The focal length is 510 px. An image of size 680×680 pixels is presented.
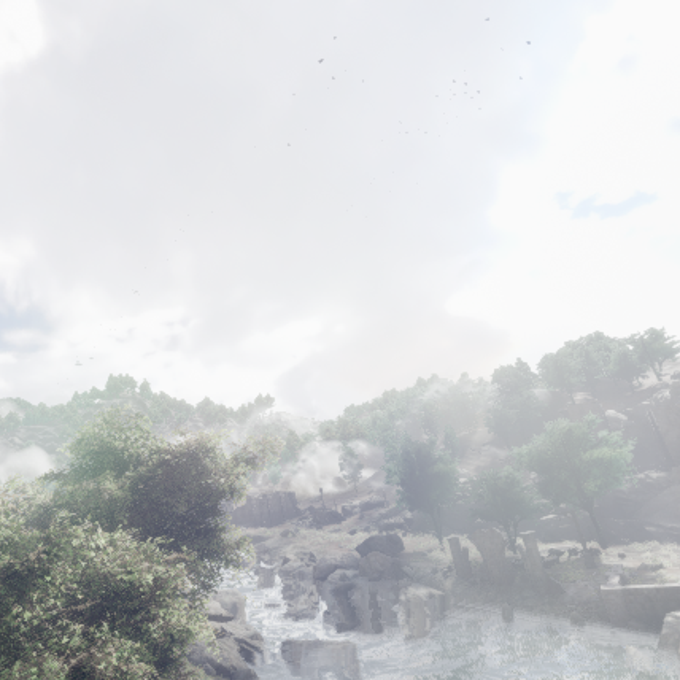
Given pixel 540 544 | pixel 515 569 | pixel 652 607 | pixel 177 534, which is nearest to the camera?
pixel 177 534

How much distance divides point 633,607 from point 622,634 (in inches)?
84.3

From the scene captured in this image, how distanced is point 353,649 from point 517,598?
15383 millimetres

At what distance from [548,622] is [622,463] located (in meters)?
21.3

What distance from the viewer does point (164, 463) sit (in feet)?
62.6

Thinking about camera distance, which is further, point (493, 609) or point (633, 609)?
point (493, 609)

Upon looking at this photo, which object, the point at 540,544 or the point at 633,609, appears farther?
the point at 540,544

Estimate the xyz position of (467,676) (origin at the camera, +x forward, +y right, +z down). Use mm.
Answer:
(37852, 8558, 23643)

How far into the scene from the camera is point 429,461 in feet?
226

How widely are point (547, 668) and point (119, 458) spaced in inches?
1305

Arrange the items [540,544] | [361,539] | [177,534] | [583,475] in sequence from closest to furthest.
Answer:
[177,534], [583,475], [540,544], [361,539]

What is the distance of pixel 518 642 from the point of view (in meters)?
39.3

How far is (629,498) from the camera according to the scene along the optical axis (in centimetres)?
6391

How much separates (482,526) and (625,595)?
104ft

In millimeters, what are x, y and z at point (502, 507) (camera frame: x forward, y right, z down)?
(58771, 17117, 18353)

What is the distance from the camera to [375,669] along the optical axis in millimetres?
41016

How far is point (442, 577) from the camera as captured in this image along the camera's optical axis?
51.3 meters

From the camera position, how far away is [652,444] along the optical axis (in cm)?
8001

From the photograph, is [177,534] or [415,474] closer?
[177,534]

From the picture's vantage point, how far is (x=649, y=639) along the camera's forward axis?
120 ft

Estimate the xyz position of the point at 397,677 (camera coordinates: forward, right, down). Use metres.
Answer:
(38.78, 3.84, 24.76)

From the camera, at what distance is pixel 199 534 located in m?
20.6

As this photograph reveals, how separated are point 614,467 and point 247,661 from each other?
40459 millimetres
